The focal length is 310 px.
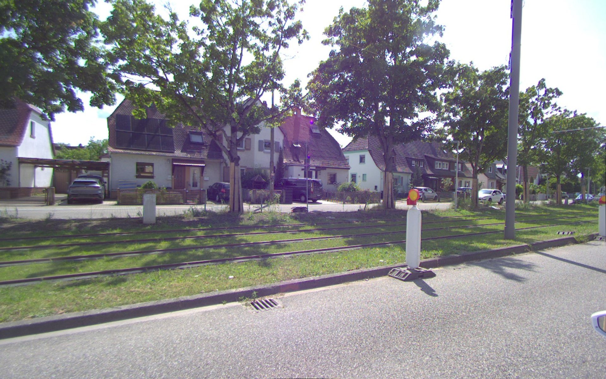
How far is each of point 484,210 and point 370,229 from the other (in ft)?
45.8

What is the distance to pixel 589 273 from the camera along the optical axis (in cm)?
587

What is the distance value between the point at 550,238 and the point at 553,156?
35287mm

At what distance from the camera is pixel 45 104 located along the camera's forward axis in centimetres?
1459

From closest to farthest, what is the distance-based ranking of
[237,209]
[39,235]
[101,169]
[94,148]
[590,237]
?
[39,235] → [590,237] → [237,209] → [101,169] → [94,148]

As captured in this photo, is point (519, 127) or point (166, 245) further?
point (519, 127)

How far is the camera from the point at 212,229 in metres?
10.3

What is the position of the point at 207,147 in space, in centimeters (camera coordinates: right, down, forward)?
(-880, -383, 2792)

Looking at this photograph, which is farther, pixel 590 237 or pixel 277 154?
pixel 277 154

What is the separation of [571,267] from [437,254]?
2.64 m

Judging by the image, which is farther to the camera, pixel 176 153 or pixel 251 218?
pixel 176 153

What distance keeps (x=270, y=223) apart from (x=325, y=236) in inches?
119

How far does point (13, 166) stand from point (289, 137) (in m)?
22.5

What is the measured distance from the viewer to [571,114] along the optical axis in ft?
109

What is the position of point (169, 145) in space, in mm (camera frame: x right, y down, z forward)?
(-11337, -3704, 25884)

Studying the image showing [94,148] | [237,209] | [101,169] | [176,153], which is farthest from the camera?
[94,148]

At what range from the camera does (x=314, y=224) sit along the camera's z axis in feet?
39.9

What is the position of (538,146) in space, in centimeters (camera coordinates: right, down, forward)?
(2939, -553, 3919)

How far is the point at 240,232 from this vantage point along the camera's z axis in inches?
383

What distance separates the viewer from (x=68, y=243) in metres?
7.44

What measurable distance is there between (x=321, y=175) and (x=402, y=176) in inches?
538

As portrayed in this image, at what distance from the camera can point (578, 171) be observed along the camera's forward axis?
44.1m

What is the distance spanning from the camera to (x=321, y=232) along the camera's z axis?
1002 centimetres
